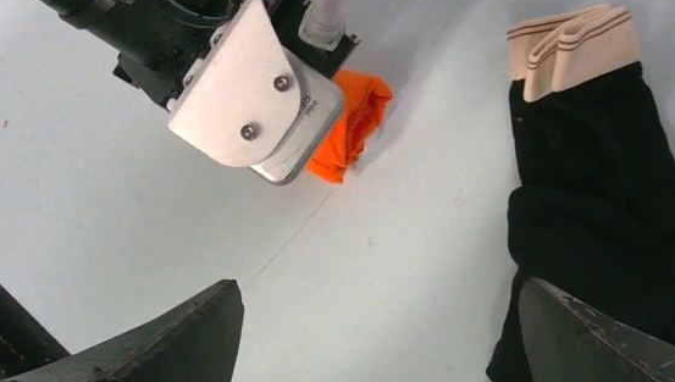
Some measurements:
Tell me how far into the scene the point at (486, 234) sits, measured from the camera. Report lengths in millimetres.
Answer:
319 mm
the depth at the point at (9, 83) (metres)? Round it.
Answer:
0.40 m
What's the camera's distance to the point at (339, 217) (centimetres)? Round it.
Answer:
34 cm
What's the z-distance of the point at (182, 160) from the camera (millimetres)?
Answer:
363 mm
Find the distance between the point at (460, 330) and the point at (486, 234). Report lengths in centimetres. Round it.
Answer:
6 cm
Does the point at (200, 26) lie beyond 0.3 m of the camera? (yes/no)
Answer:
no
